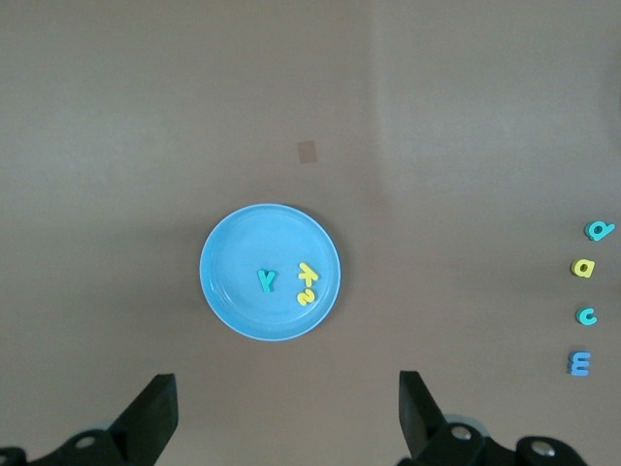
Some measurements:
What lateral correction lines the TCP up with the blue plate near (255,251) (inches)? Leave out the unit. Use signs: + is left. 2.9
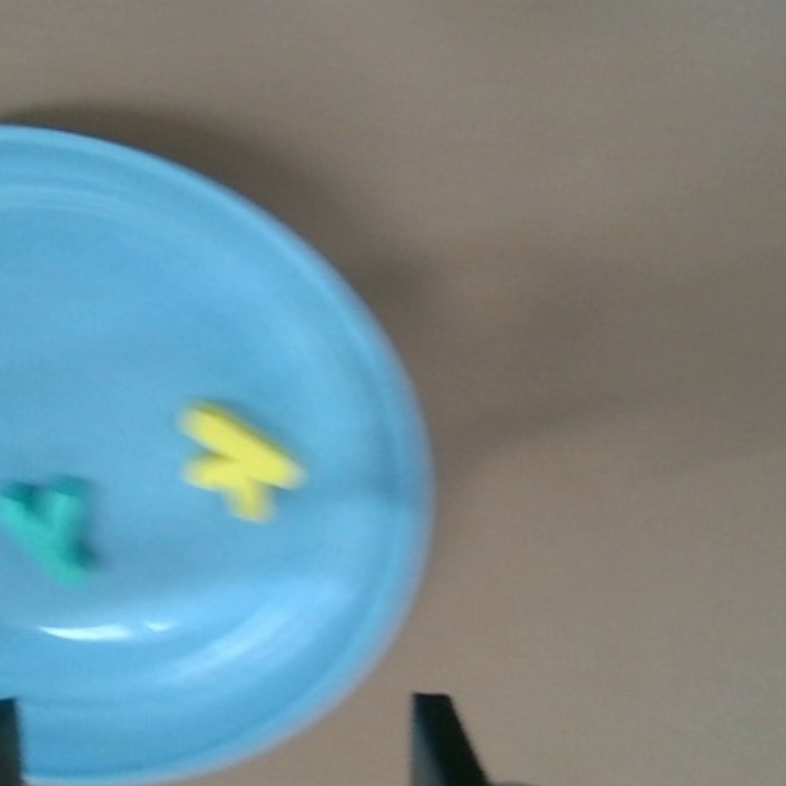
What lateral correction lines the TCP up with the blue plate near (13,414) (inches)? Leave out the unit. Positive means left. 2.3
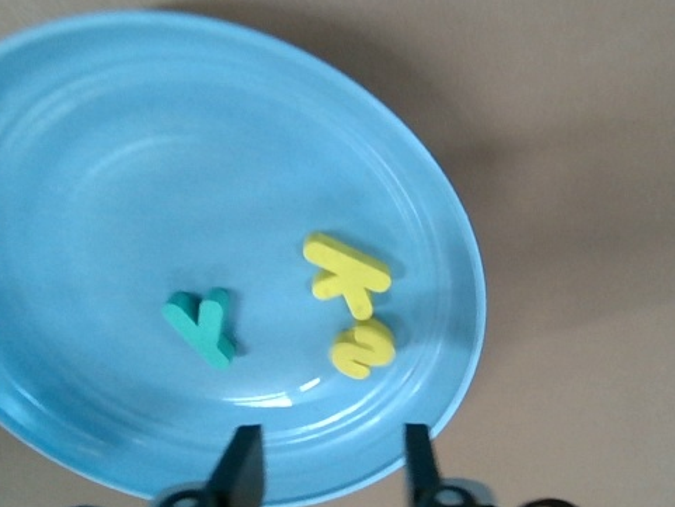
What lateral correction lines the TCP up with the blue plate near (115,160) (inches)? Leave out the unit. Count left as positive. 2.9
